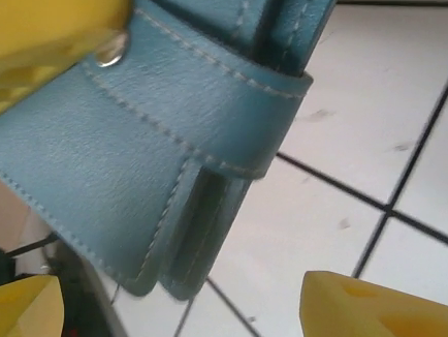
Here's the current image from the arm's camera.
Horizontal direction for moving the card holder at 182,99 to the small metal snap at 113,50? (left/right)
Left.
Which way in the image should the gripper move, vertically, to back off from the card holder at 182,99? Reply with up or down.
Down.
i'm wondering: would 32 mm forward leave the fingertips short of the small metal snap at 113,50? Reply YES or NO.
NO.
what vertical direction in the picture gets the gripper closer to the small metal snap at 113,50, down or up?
Up.
